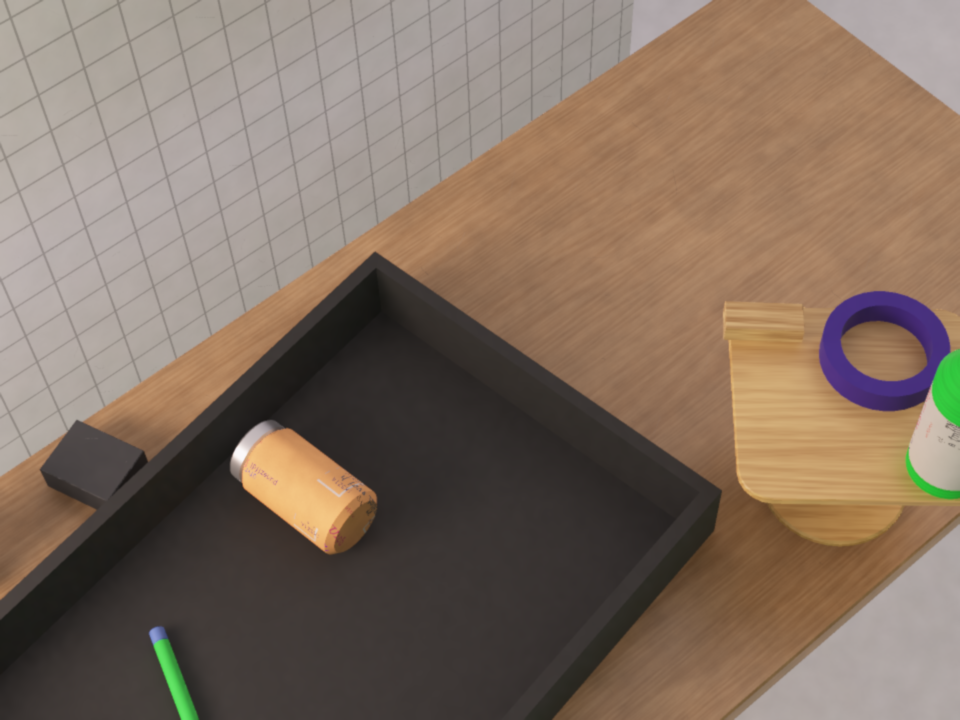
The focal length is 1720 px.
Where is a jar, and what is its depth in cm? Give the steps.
Location: (304, 486)
Opposite edges: (242, 438), (364, 533)
Size in pixels = sqrt((364 - 242)**2 + (533 - 438)**2) = 155 px
Physical size ~ 13.6 cm
Distance from the camera = focal length * physical size / size in pixels = 1720 * 13.6 / 155 = 150.9 cm
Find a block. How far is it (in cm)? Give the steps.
Location: (763, 321)
Opposite edges: (723, 320), (803, 323)
Size in pixels = sqrt((803 - 723)**2 + (323 - 320)**2) = 80 px
Physical size ~ 6.7 cm
Distance from the camera = focal length * physical size / size in pixels = 1720 * 6.7 / 80 = 144.1 cm
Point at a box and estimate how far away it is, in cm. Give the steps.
Location: (91, 465)
Opposite edges: (77, 500), (108, 434)
Size in pixels = sqrt((108 - 77)**2 + (500 - 434)**2) = 73 px
Physical size ~ 6.5 cm
Distance from the camera = focal length * physical size / size in pixels = 1720 * 6.5 / 73 = 153.2 cm
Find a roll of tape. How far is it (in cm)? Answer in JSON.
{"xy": [892, 313], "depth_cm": 146.5}
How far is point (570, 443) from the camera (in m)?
1.575
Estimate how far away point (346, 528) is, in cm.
148.5
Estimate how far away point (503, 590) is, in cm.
149.9
